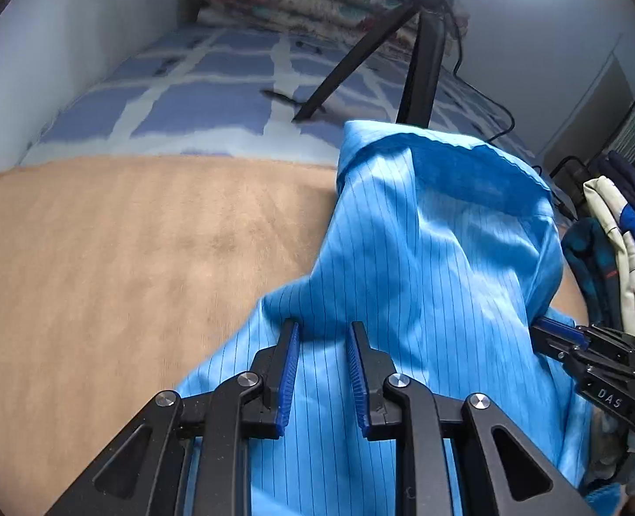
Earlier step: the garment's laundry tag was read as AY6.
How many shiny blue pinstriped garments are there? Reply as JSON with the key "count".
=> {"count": 1}
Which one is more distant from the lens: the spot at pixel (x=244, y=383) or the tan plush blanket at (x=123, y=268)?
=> tan plush blanket at (x=123, y=268)
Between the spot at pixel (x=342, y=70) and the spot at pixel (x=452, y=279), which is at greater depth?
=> spot at pixel (x=342, y=70)
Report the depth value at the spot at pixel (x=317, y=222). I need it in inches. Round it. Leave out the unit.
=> 6
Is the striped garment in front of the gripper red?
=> No, it's blue.
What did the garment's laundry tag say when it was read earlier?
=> The laundry tag was read as AY6.
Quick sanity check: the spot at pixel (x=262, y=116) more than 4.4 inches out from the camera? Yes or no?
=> Yes.
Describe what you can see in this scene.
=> A shiny blue pinstriped garment lies over a tan cloth-like surface, with black gripper jaws with blue pads in front of it. Behind it is a blue and white patterned fabric with dark leg-like bars standing over it. More folded or piled clothes are at the right edge.
